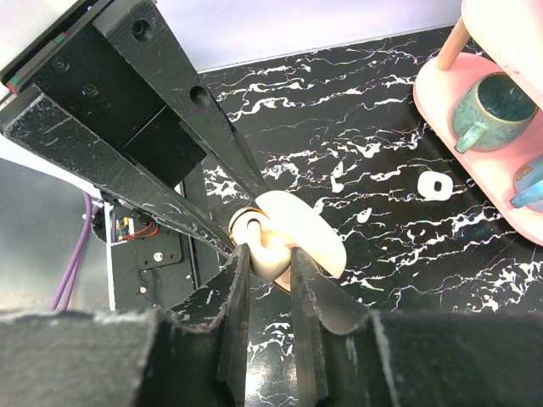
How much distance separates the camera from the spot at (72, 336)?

0.033 metres

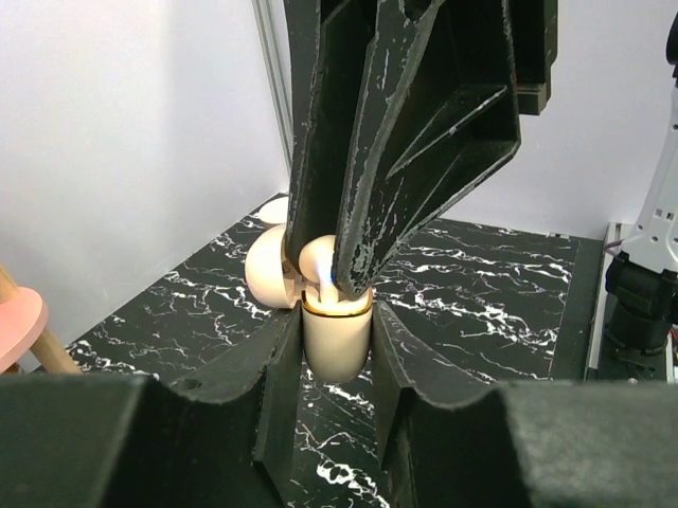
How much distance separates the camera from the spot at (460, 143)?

0.142 metres

